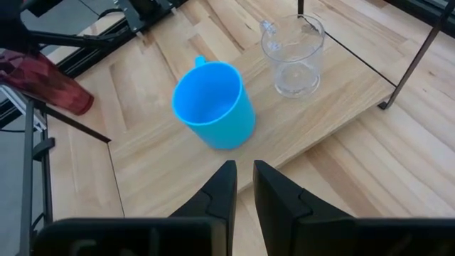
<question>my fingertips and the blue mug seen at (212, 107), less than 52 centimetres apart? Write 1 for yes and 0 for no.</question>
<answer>1</answer>
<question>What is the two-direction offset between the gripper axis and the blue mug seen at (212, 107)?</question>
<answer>3.3 centimetres left, 3.3 centimetres down</answer>
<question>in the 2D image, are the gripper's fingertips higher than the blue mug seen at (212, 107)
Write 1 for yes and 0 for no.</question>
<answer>0</answer>
